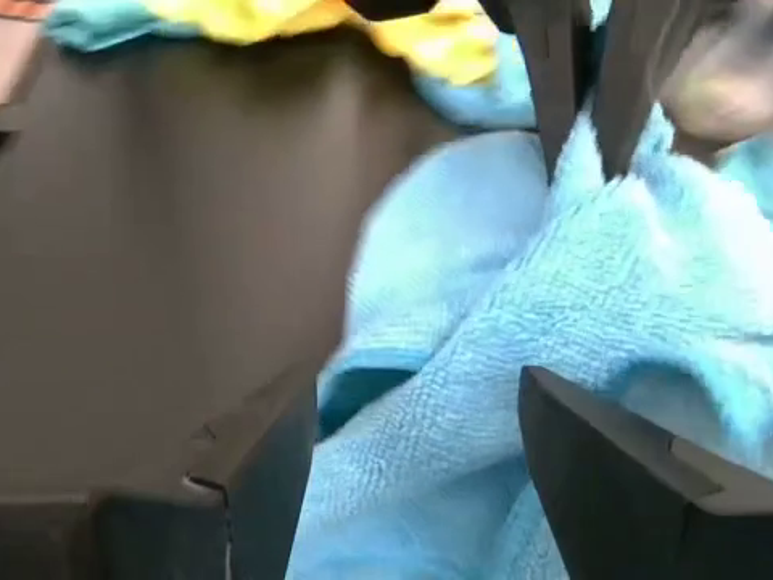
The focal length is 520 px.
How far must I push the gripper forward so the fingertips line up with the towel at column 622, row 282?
about 20 mm
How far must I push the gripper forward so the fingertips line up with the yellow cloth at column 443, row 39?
about 369 mm
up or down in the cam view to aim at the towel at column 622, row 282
up
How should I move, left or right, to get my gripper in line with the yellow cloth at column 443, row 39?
right
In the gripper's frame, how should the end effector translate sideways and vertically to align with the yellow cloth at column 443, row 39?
46 mm to the right, 99 mm up
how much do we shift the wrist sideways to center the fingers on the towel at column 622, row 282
48 mm to the right
